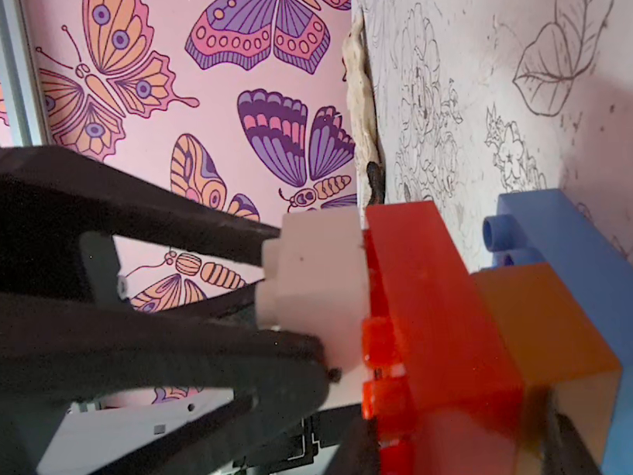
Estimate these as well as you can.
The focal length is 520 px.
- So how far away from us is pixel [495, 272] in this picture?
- 11.3 centimetres
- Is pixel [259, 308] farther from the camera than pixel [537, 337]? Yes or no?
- yes
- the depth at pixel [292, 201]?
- 81.1 centimetres
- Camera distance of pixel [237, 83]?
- 73.3 centimetres
